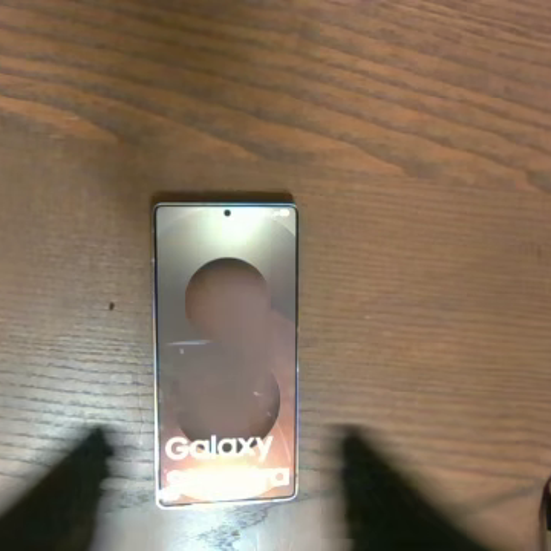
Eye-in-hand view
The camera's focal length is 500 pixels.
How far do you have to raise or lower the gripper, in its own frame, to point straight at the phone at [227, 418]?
It's 4.5 in down.

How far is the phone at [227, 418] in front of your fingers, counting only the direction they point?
5.3 in or so.

